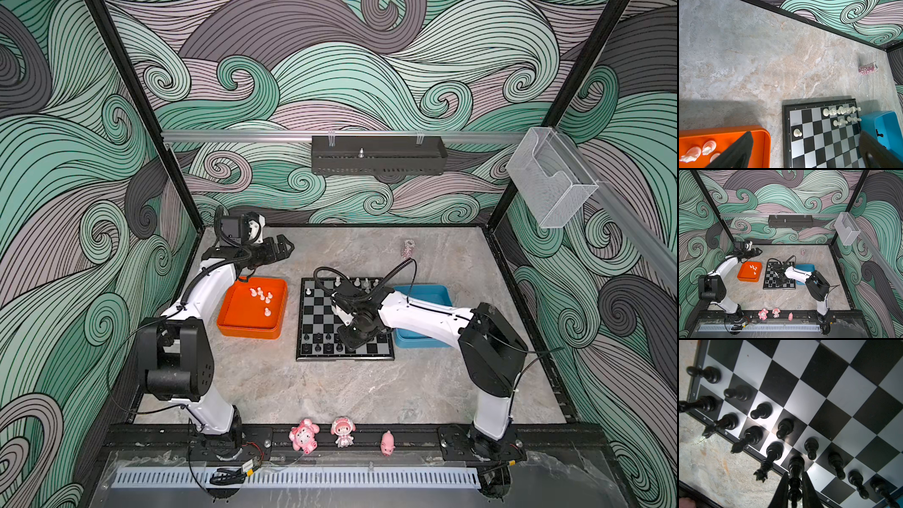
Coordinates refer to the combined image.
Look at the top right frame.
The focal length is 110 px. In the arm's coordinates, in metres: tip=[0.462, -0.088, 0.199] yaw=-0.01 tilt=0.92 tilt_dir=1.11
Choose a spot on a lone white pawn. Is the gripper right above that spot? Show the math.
Lone white pawn: at (797, 133)
Spot straight below the gripper: (762, 122)
Error right in the picture ≈ 0.077 m
Error up in the picture ≈ -0.023 m
Picture right, in the arm's axes = (cos(yaw), sin(yaw)) = (cos(-0.01), sin(-0.01)) = (1.000, -0.010)
Picture up, in the arm's axes = (-sin(yaw), cos(yaw)) = (0.010, 1.000)
Move = error right × picture right + error up × picture up = 0.077 × (1.000, -0.010) + (-0.023) × (0.010, 1.000) = (0.077, -0.024) m
Target = tip + move = (0.462, -0.088) + (0.077, -0.024) = (0.539, -0.112) m
Distance to move = √(0.077² + (-0.024)²) = 0.081 m
Lined up (within 0.02 m)? 0.081 ≥ 0.02, so no
